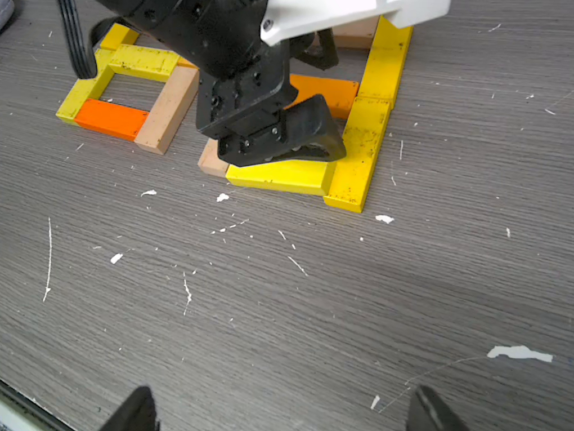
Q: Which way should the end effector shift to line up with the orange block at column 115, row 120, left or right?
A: left
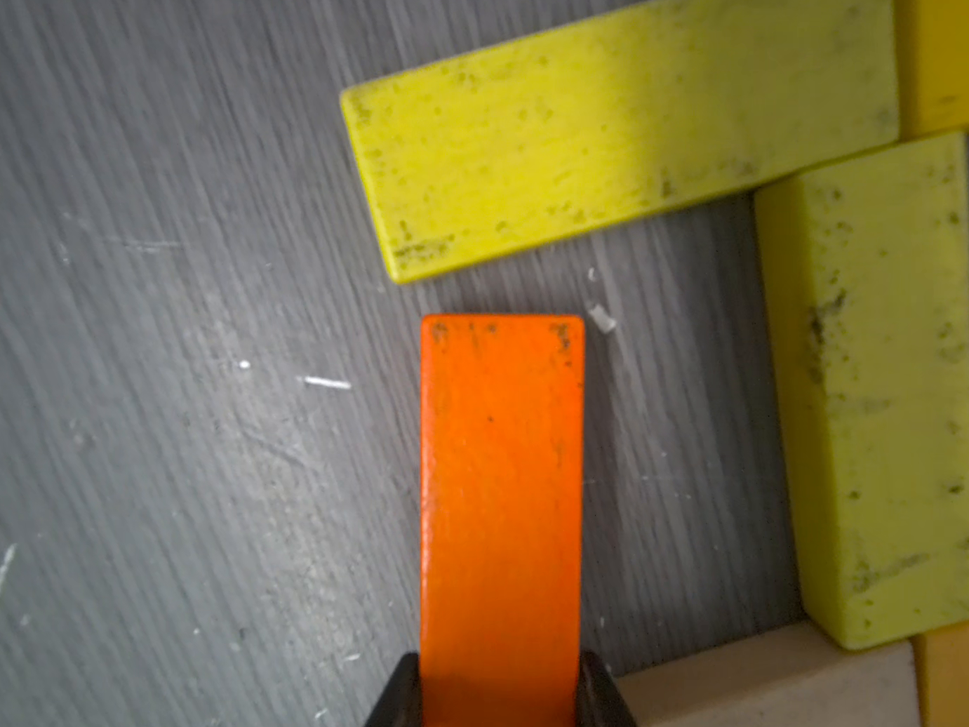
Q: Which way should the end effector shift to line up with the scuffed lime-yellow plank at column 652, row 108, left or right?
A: right
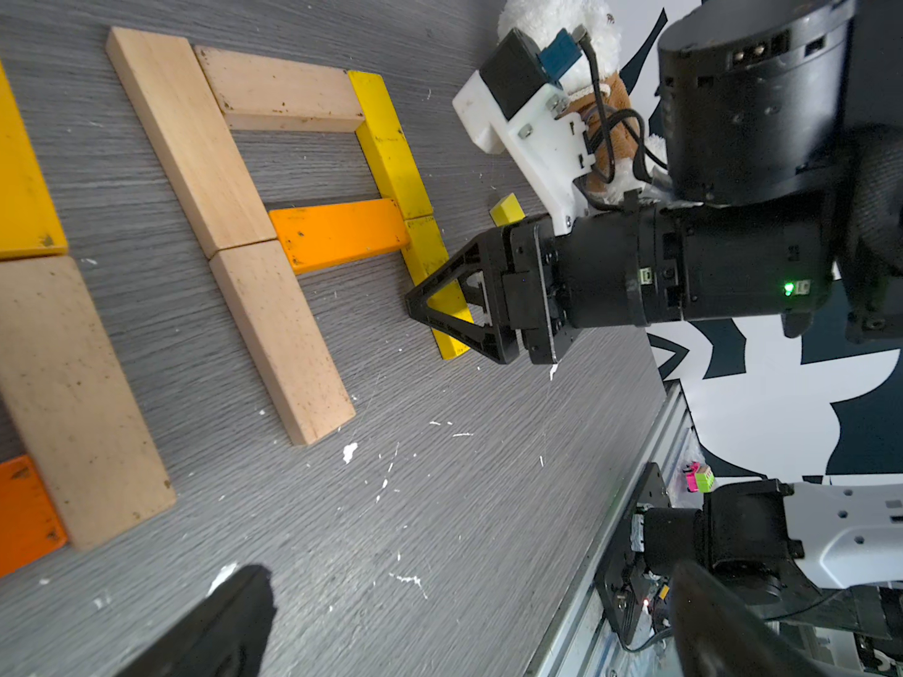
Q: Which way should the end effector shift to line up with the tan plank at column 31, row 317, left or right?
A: left
